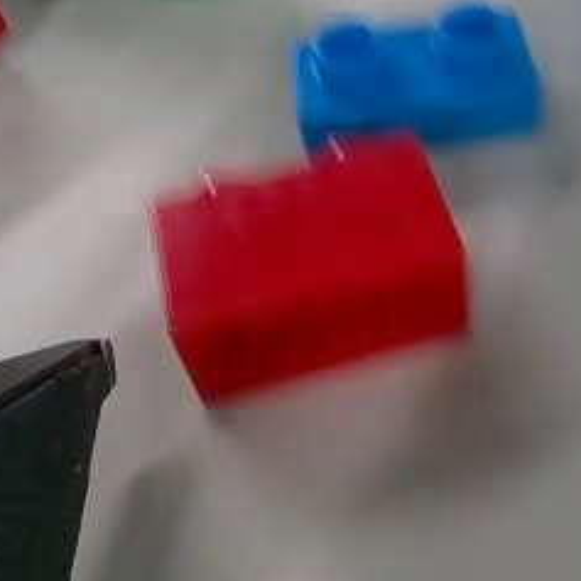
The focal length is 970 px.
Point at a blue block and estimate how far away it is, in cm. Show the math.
Pixel: (454, 77)
Opposite edges: (297, 95), (533, 64)
Size in the image = sqrt((533 - 297)**2 + (95 - 64)**2) = 238 px
Physical size ~ 3.1 cm
Depth = focal length * physical size / size in the image = 970 * 3.1 / 238 = 12.6 cm
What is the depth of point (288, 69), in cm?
14.6
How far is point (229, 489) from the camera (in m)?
0.107
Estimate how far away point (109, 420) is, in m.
0.112
